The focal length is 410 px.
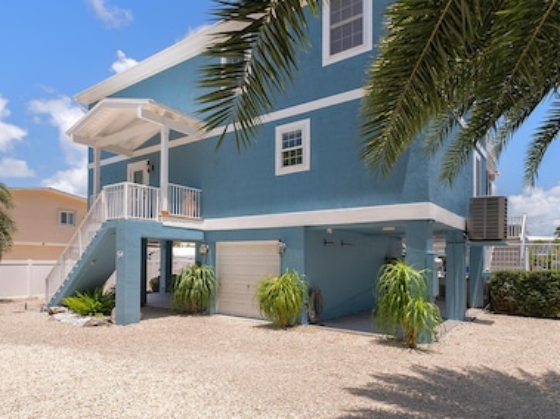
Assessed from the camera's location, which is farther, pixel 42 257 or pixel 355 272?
pixel 42 257

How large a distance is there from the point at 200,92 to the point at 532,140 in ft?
34.1

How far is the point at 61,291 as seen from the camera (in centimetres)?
1270

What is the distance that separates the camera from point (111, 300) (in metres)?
12.5

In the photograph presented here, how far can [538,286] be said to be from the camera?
13447mm

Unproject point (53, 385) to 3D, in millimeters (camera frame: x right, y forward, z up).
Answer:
(-3448, 5966, -2690)

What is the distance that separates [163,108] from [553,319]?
1367cm

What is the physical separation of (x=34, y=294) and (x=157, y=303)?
25.3 feet

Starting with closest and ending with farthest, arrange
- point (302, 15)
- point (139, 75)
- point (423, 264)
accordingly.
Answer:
point (302, 15)
point (423, 264)
point (139, 75)

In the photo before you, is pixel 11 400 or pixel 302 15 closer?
pixel 302 15

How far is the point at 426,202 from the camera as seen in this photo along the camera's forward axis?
9.83 m

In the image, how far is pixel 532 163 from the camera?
7.42 m

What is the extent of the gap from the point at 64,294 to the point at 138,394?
855 centimetres

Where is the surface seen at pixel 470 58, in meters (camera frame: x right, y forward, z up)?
(2.14, 4.83, 1.69)

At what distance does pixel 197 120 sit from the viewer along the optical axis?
13.8 m

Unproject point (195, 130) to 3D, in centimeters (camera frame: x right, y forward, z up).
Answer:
(-282, 1364, 258)

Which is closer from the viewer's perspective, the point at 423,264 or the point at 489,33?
the point at 489,33

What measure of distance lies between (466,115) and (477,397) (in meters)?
4.50

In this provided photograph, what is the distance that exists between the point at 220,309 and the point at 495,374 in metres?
8.38

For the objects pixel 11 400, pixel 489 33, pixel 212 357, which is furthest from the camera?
pixel 212 357

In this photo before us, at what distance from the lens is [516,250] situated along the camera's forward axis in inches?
696

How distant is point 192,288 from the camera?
42.0ft

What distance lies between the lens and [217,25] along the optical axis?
10.0ft
